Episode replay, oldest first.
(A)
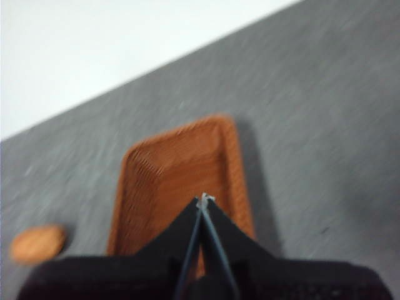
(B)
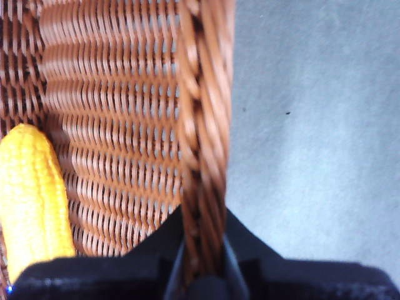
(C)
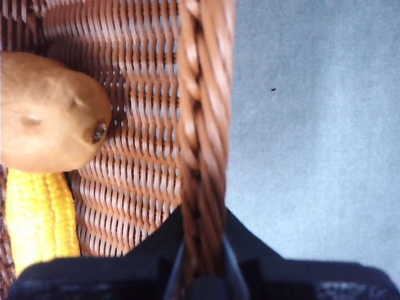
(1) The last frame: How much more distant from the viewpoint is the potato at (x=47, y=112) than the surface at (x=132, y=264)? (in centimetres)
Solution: 10.2
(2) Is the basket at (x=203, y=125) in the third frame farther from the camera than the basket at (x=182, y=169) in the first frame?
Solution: no
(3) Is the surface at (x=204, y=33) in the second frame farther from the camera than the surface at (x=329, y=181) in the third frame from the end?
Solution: no
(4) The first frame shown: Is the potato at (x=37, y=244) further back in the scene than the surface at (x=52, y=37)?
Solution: no
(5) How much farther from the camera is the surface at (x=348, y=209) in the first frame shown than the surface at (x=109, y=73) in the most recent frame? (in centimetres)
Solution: 14.6
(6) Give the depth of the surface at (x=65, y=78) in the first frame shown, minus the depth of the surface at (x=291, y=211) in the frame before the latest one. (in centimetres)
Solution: 36.9
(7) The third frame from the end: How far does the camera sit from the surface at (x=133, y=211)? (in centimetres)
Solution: 41.6
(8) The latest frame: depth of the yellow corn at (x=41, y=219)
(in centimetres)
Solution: 19.8
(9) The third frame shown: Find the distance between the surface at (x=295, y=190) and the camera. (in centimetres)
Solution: 32.3
